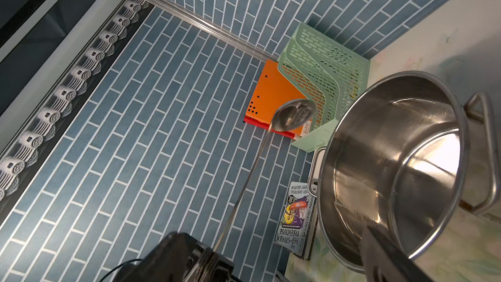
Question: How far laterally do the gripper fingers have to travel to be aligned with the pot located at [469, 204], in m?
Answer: right 0.183 m

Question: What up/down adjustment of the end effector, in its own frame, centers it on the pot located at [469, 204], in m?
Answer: down 0.073 m

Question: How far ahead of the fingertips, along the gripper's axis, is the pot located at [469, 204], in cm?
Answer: 8.5 cm

